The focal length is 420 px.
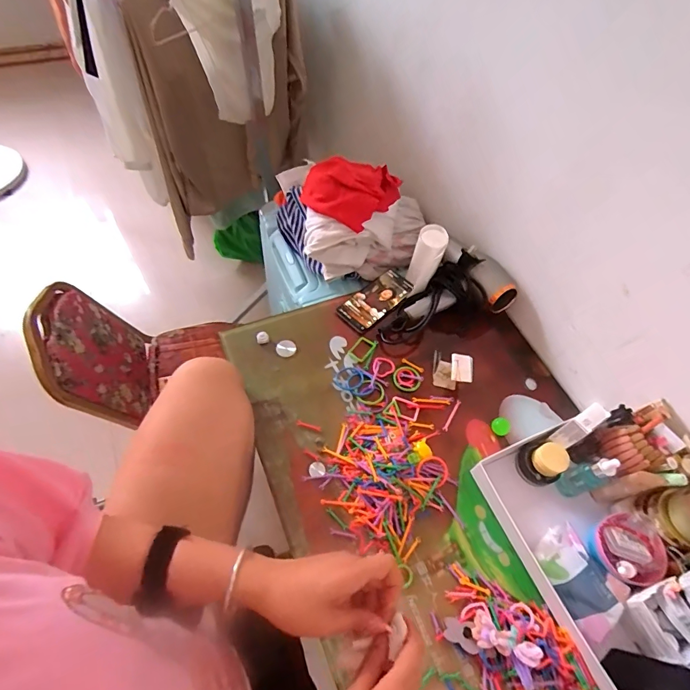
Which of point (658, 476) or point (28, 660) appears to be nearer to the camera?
point (28, 660)

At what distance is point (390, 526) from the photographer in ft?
1.924

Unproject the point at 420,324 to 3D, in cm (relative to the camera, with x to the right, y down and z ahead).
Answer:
(13.5, -3.6, 75.1)

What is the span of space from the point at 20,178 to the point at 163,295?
2.207 ft

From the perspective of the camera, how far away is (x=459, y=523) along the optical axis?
609mm

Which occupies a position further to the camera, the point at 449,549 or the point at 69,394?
the point at 69,394

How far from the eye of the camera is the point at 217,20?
0.770 m

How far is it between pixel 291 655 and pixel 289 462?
0.390 metres

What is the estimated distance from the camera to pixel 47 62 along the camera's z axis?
5.933ft

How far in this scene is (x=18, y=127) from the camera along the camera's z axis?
1.727 metres

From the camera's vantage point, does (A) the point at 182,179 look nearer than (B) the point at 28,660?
No

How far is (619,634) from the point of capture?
524 mm

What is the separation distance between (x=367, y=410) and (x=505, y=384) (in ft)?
0.824

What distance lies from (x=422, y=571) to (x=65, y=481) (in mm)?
458

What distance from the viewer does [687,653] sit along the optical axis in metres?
0.494

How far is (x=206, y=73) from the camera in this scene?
800mm

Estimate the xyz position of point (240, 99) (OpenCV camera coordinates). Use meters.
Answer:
(-0.229, -0.539, 0.916)

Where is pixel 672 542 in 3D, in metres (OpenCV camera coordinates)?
(0.431, 0.261, 0.550)

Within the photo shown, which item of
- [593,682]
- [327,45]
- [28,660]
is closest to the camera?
[28,660]

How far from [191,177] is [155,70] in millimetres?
362

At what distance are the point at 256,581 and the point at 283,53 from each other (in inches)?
43.49

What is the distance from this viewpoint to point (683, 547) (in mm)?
542

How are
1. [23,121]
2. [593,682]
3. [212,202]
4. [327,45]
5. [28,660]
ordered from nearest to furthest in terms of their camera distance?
[28,660] → [593,682] → [327,45] → [212,202] → [23,121]
